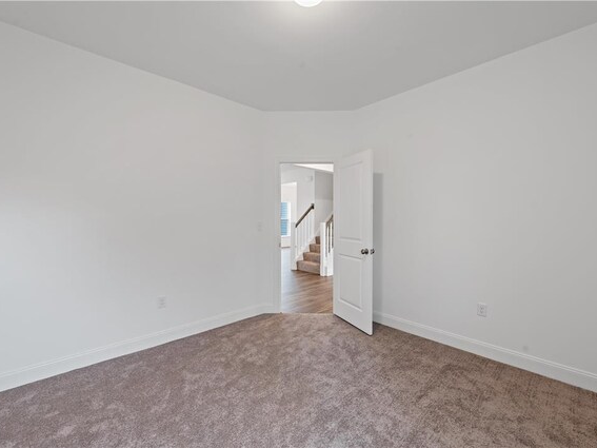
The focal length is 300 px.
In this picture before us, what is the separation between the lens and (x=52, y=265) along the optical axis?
239 centimetres

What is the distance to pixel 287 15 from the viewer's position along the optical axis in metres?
2.02

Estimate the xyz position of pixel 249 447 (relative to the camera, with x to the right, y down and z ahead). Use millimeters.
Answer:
(-266, 1215, 1619)

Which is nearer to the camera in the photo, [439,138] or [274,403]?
[274,403]

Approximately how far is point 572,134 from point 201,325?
3756 millimetres

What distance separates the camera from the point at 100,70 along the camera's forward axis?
2600 millimetres

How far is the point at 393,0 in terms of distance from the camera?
1.84 m

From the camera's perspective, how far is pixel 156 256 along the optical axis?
2.97 meters

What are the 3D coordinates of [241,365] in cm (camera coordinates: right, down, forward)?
(-48, 120, 253)

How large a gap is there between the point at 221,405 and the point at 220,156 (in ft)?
8.19

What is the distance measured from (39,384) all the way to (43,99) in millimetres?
2160

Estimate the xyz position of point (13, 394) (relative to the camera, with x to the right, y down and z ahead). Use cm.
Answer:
(-202, 121, 217)

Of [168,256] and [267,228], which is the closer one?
[168,256]

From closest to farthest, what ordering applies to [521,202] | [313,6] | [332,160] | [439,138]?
[313,6] → [521,202] → [439,138] → [332,160]

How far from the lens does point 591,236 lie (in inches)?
81.6

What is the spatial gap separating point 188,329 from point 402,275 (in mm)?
2398

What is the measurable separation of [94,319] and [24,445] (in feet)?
3.34

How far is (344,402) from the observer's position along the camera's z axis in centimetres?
199

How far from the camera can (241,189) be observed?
12.0 ft

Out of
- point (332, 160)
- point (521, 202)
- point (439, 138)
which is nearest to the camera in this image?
point (521, 202)

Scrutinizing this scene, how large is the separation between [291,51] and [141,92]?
4.84 feet

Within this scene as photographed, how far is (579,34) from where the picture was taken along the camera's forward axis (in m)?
2.09

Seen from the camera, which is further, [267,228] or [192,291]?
[267,228]
